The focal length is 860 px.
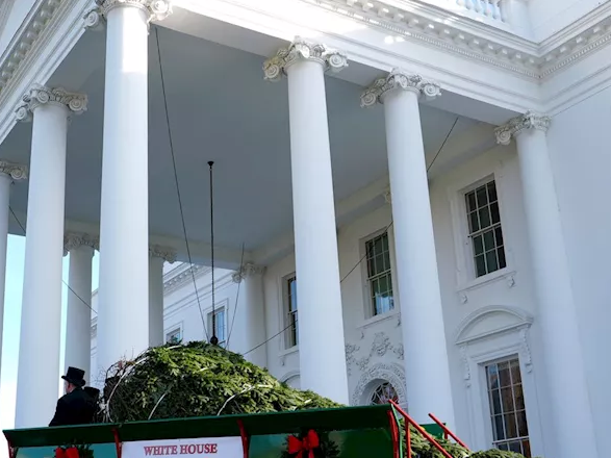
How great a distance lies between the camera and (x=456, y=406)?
1861 centimetres

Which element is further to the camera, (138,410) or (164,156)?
(164,156)

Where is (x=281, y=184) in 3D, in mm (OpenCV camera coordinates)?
(-622, -1096, 21485)

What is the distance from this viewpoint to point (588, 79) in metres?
17.4

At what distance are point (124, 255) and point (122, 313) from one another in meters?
0.84

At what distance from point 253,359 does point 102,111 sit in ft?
30.1

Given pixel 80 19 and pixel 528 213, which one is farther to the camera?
pixel 528 213

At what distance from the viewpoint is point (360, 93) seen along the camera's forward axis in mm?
17478

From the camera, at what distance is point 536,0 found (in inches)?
736

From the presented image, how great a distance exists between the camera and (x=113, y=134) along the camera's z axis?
12563mm

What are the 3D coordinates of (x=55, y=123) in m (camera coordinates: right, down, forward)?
(-4.56, -1.94, 15.39)

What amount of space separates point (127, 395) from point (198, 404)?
0.73 meters

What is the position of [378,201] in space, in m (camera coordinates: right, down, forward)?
(1.75, -0.67, 21.52)

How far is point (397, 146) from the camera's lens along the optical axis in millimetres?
15689

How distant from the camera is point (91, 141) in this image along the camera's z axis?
744 inches

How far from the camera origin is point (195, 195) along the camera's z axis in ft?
71.1

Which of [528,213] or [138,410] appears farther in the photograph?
[528,213]

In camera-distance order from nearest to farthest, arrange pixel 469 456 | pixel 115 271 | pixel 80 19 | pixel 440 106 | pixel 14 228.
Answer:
pixel 469 456 → pixel 115 271 → pixel 80 19 → pixel 440 106 → pixel 14 228

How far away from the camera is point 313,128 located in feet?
47.0

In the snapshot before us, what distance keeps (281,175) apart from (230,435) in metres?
14.6

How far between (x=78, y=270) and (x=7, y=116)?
5.69 metres

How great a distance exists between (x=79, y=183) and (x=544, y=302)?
1098cm

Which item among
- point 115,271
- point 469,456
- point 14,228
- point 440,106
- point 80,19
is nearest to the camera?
point 469,456
